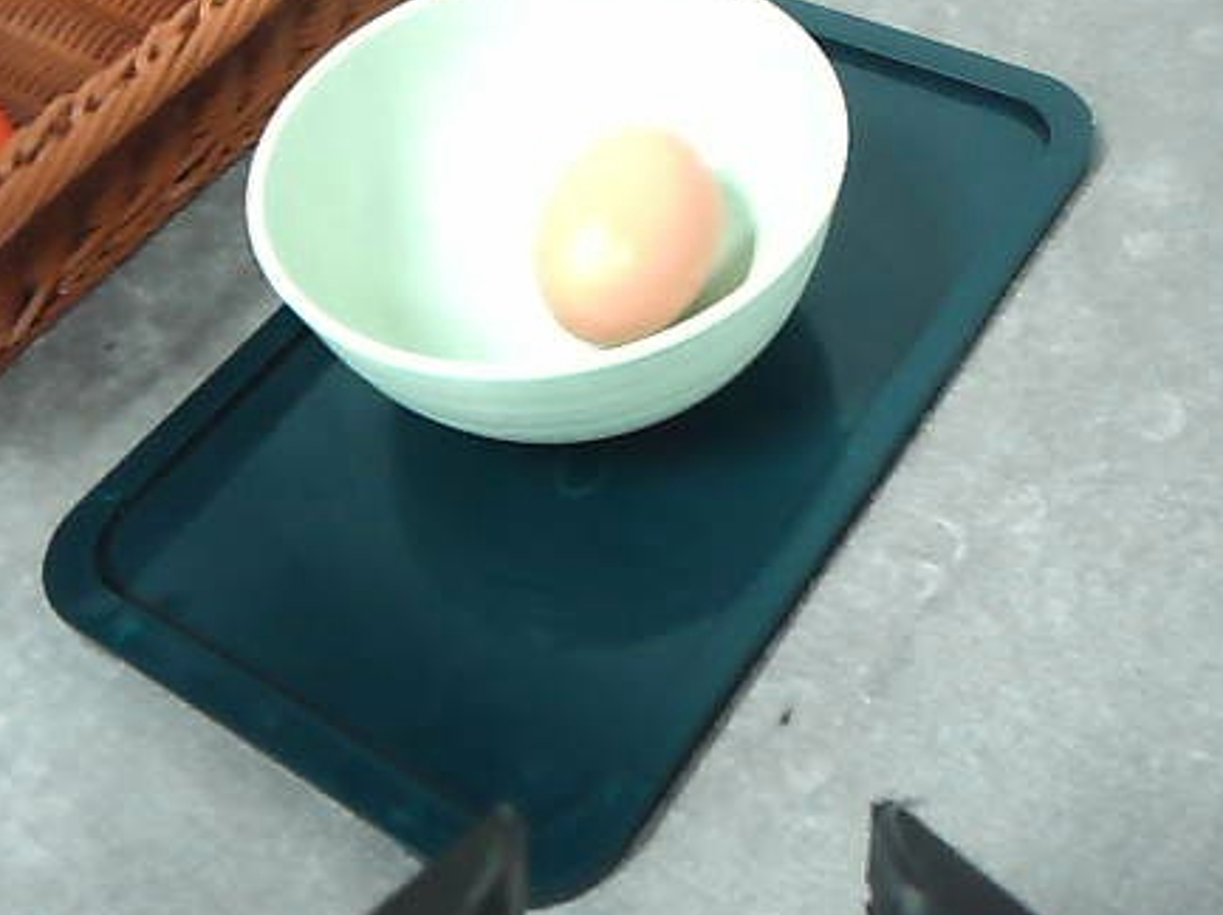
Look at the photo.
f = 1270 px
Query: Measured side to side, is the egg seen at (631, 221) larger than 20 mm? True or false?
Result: True.
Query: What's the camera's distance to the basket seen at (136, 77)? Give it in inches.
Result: 12 in.
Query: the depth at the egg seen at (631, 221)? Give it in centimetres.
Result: 30 cm.
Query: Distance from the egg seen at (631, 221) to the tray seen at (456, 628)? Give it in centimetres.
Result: 10 cm.
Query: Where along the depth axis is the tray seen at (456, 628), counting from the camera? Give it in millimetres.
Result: 290 mm.
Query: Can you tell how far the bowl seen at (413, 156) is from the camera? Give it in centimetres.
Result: 32 cm.
